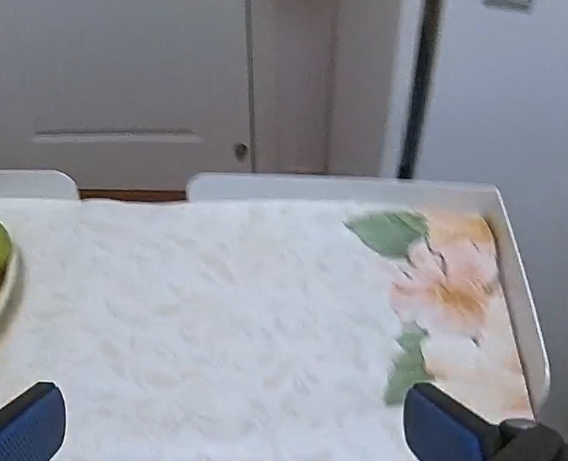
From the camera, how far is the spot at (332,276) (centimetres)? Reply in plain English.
That's 46.7 cm.

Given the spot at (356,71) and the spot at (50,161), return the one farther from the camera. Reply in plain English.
That would be the spot at (50,161).

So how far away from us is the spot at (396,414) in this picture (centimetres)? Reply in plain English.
Maybe 37.8 cm.

